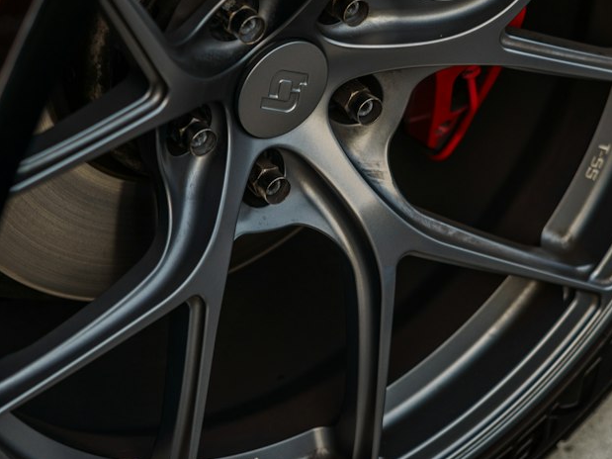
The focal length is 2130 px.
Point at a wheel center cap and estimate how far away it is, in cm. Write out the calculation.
Position in the image: (283, 89)
Endpoints: (247, 131), (316, 46)
Apparent span = sqrt((316 - 247)^2 + (131 - 46)^2) = 109 px
Actual span ≈ 6.0 cm
Depth = focal length * actual span / apparent span = 2130 * 6.0 / 109 = 117.2 cm
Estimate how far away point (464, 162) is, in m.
1.417
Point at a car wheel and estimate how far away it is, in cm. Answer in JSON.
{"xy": [396, 103], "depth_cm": 124.9}
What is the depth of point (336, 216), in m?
1.239
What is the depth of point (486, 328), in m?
1.375
